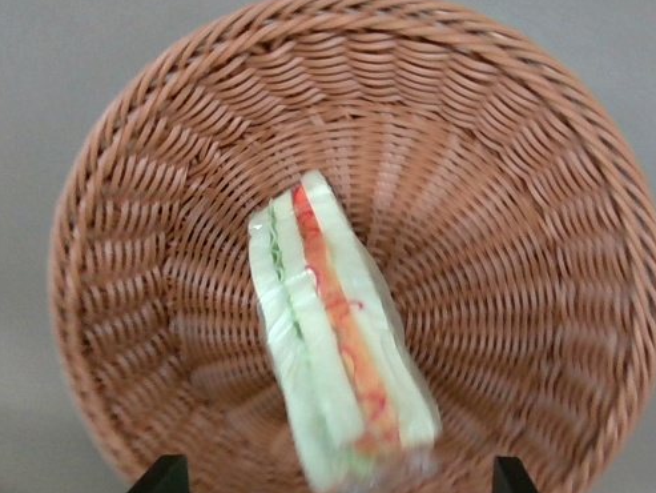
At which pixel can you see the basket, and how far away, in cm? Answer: column 526, row 172, 26.1 cm
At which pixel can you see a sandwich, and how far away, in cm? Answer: column 337, row 348, 19.6 cm
